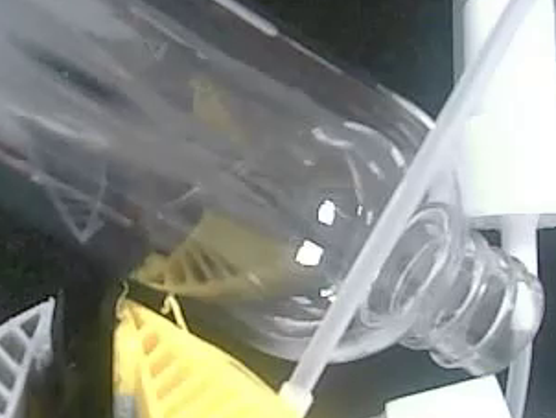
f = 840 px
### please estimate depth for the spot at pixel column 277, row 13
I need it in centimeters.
14.6 cm

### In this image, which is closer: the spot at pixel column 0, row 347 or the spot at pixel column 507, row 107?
the spot at pixel column 0, row 347

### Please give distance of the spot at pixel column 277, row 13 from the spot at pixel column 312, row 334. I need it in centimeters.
5.6 cm

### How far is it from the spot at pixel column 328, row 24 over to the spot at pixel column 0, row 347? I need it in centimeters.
7.9 cm

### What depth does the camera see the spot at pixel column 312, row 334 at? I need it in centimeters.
12.5 cm

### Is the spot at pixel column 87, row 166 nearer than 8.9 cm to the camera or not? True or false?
false

